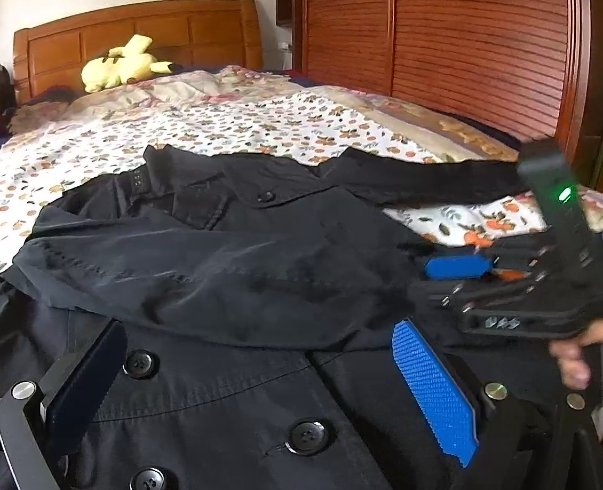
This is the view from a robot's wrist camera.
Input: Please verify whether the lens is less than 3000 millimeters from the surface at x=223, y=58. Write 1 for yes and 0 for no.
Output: 1
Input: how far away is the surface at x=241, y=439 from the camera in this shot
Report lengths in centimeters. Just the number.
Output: 16.6
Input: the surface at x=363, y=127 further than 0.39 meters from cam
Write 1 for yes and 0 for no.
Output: 1
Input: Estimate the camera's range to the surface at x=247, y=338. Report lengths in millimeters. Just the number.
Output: 226
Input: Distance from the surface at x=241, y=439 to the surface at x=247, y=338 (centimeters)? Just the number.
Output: 7.6
